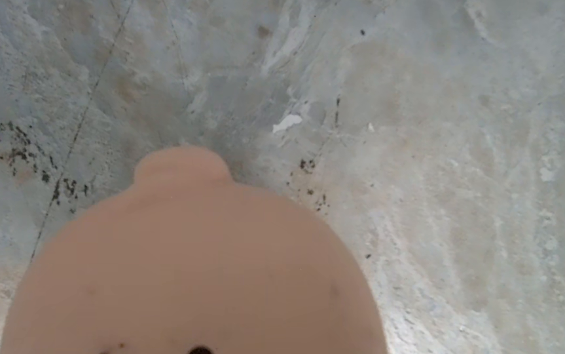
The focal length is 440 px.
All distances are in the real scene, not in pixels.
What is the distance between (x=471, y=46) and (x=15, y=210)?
7.31 inches

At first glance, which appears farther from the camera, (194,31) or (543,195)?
(543,195)

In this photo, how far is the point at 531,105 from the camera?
0.648 ft

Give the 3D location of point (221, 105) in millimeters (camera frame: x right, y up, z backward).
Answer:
(-25, 25, -174)

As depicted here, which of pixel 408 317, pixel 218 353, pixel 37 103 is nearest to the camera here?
pixel 218 353

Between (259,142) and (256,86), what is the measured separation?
20 millimetres

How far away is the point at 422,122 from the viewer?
189mm

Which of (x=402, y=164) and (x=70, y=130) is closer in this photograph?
(x=70, y=130)

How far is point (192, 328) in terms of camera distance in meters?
0.07

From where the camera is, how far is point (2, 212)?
15.4cm

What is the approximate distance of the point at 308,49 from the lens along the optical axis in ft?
0.60

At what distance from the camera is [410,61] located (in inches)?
7.46

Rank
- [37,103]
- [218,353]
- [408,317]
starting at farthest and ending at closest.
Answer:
[408,317] → [37,103] → [218,353]

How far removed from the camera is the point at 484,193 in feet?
0.63

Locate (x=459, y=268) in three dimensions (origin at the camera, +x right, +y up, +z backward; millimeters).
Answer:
(67, -35, -187)

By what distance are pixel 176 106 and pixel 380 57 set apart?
0.08 m

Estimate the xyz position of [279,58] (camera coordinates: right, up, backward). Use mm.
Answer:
(-3, 41, -180)

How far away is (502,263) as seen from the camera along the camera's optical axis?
7.50 inches

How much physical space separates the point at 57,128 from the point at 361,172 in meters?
0.12

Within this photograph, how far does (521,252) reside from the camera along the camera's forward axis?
19.2cm

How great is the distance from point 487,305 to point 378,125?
0.08 metres

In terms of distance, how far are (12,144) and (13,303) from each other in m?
0.10

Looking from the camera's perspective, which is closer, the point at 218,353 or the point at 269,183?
the point at 218,353
